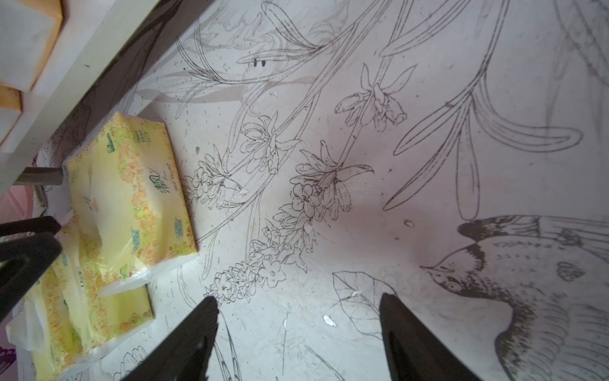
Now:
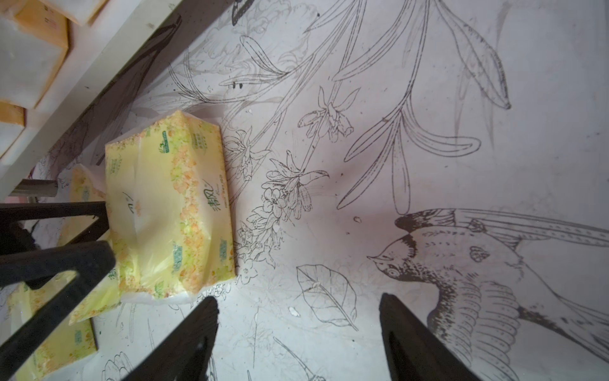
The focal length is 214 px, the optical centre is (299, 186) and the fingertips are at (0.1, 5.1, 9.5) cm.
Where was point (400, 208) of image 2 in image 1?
[466, 213]
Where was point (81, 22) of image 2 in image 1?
out of view
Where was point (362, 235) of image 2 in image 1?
[414, 241]
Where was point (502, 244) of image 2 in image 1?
[603, 262]
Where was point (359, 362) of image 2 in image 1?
out of view
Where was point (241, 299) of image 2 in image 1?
[267, 303]
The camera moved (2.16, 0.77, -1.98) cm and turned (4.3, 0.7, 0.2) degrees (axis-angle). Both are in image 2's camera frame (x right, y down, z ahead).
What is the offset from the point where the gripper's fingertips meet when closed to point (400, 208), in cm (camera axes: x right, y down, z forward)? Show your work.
Match in image 1: (466, 213)
Lens distortion: small
Without the rotation = (466, 213) rotated by (-4.3, -0.7, -0.2) degrees = (464, 229)
Shift in x = 464 - 400 = 64 px
Pixels from centre = 464 - 299 = 165 px
Depth = (focal length * move right - pixels from centre * move ahead) / shift = (214 * 2.16 - 165 * (-1.98)) / 64 = (462.24 - (-326.7)) / 64 = 788.94 / 64 = 12.3 cm
Right of the camera = (x - centre x) * depth / focal length = (400 - 299) * 12.3 / 214 = 5.8 cm
Down from the camera = (y - centre y) * depth / focal length = (208 - 186) * 12.3 / 214 = 1.3 cm
From the fingertips = (right, down, depth) - fingertips = (5.8, 1.3, 12.3) - (0.1, 5.1, 9.5) = (5.7, -3.8, 2.8) cm
If I closed now, would that point be between the fingertips? no
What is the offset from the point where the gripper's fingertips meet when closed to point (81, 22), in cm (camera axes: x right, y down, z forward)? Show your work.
Match in image 1: out of view, so can't triangulate
Estimated depth ~ 16.9 cm
Right of the camera ~ -17.3 cm
Down from the camera ~ -12.2 cm
From the fingertips = (right, down, depth) - fingertips = (-17.3, -12.2, 16.9) - (0.1, 5.1, 9.5) = (-17.4, -17.3, 7.4) cm
If I closed now, would that point be between the fingertips? no
